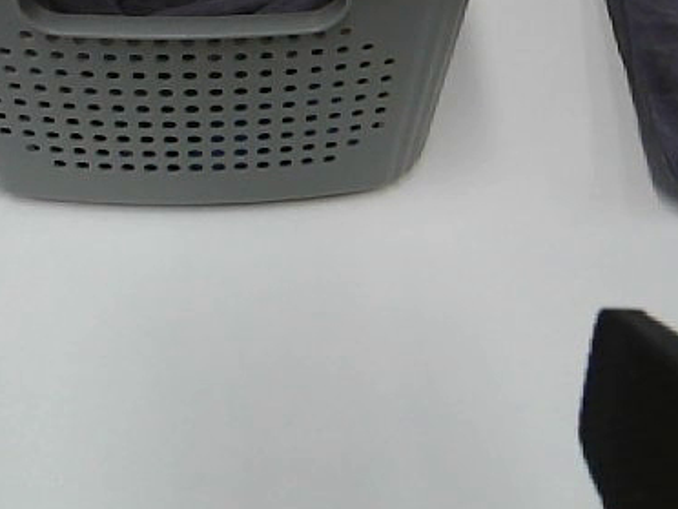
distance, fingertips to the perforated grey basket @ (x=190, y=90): 25.6 cm.
